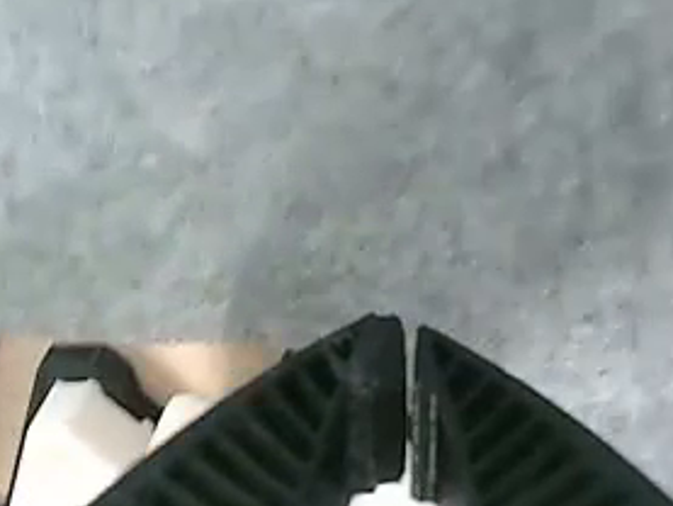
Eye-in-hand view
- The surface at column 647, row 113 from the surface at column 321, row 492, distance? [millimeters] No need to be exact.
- Roughly 103 mm in a straight line.
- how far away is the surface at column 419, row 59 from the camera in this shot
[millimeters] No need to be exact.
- Looks like 187 mm.
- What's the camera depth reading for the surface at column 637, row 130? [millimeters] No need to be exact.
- It's about 186 mm away.
